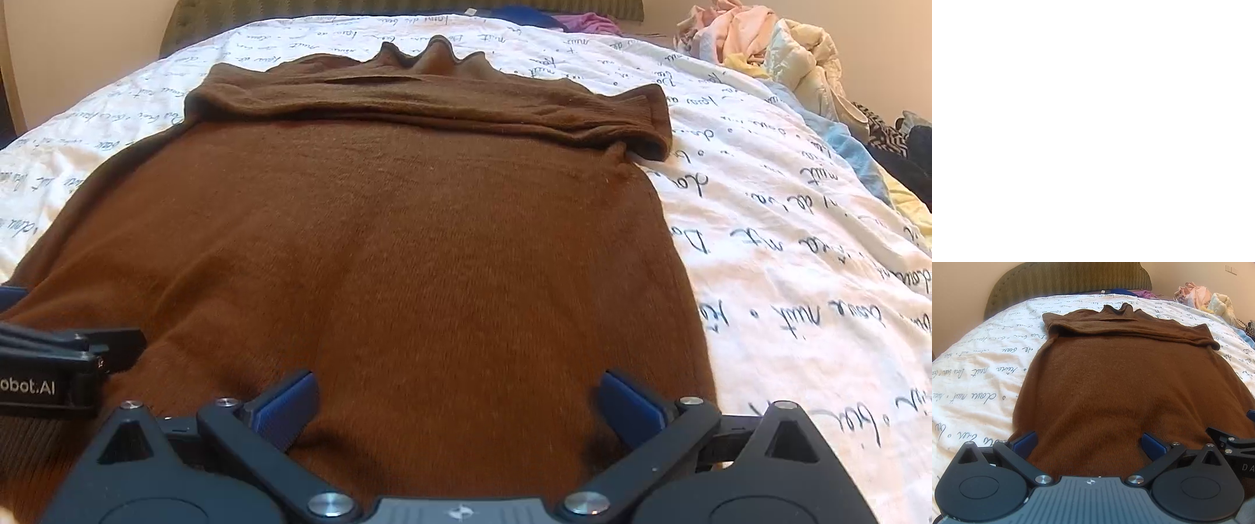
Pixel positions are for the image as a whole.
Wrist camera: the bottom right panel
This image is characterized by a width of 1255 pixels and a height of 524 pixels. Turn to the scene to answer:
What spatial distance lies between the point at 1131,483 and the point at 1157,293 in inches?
104.15

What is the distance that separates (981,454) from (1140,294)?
1.293 meters

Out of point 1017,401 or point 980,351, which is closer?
point 1017,401

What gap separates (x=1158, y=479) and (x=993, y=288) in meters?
1.190

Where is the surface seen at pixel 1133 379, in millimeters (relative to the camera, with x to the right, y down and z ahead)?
(51, -17, 197)

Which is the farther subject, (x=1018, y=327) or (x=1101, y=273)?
(x=1101, y=273)

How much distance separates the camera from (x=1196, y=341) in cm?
31.6

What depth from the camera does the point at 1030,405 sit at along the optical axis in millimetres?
162

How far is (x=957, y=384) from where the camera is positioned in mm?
199

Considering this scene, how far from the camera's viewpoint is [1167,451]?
91mm

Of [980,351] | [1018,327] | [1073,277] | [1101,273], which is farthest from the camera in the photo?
[1101,273]

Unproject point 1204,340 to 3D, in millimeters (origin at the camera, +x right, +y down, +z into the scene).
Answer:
(276, -133, 304)

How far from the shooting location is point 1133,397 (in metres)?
0.172

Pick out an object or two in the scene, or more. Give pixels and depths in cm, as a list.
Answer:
- brown sweater [1124, 381]: 19.3 cm
- white quilt [975, 373]: 21.9 cm
- green headboard [1070, 274]: 102.4 cm

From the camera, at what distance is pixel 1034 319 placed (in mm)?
410

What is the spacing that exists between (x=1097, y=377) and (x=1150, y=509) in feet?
0.558

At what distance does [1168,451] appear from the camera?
83mm

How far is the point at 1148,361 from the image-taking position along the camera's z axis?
0.768ft
